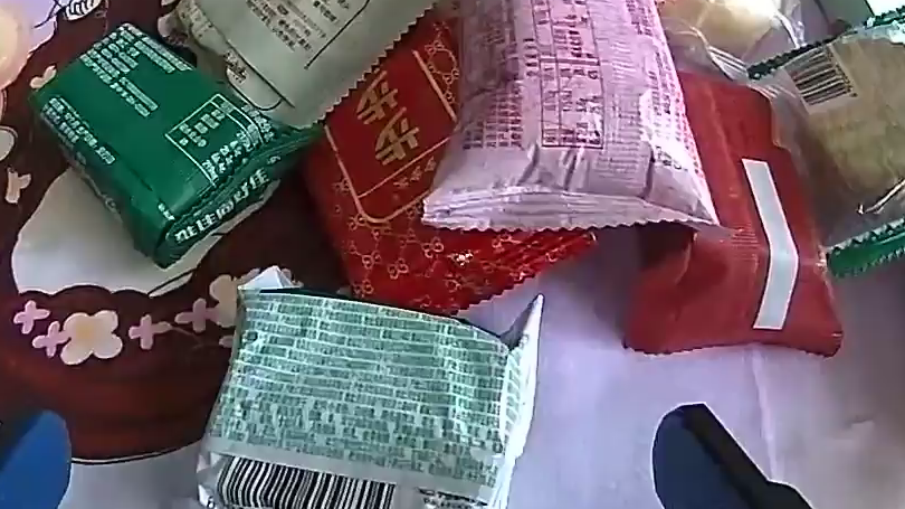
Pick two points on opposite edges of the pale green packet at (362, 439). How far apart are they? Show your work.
Physical size ≈ 6.2 cm
Endpoints: (207, 426), (521, 453)
Size in pixels = √((521 - 207)² + (453 - 426)²) = 315 px
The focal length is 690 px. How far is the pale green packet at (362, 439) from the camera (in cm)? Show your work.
Depth = focal length × physical size / size in pixels = 690 × 6.2 / 315 = 13.6 cm
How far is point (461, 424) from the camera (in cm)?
12.7
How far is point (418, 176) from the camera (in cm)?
16.5
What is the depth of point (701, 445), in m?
0.090
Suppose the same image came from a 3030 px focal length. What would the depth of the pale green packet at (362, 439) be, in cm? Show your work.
Depth = focal length × physical size / size in pixels = 3030 × 6.2 / 315 = 59.6 cm
